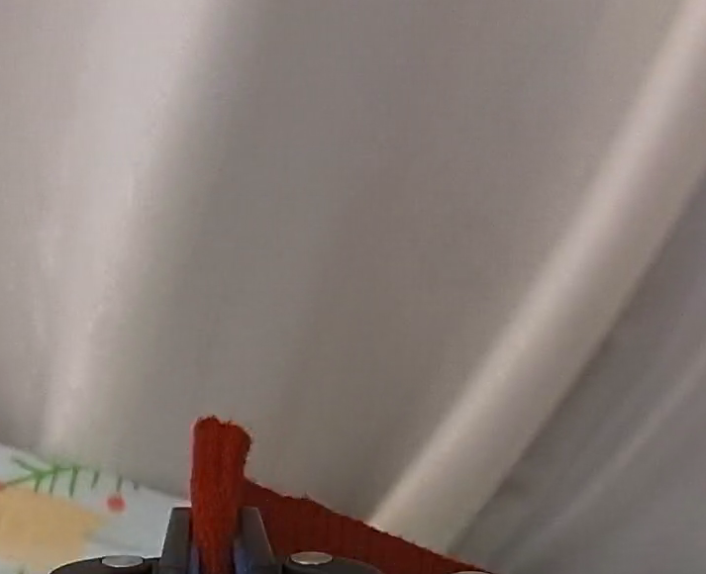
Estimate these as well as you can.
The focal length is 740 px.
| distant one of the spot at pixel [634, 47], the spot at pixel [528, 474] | the spot at pixel [528, 474] |
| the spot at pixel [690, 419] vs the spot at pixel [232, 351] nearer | the spot at pixel [232, 351] |
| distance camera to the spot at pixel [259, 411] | 39 cm |
